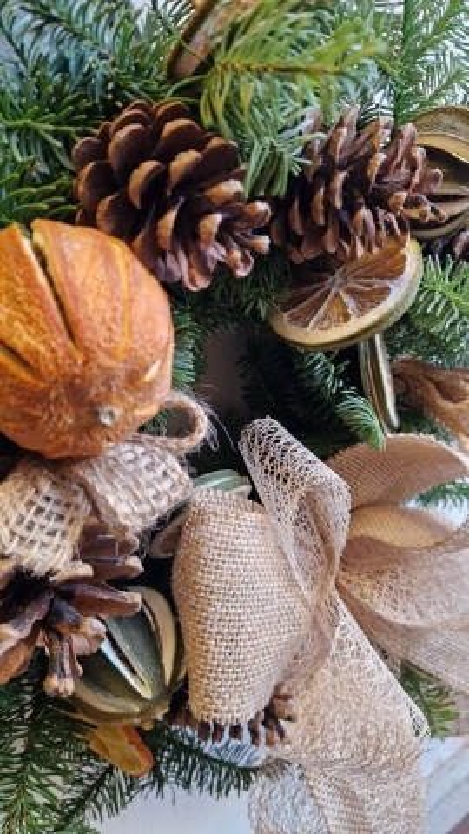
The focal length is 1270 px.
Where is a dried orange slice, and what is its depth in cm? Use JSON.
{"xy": [351, 299], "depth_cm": 42.4}
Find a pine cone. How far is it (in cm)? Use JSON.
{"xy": [169, 193], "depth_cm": 35.1}
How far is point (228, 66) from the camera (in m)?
0.335
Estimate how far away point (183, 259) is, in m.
0.355
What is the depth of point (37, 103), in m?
0.364
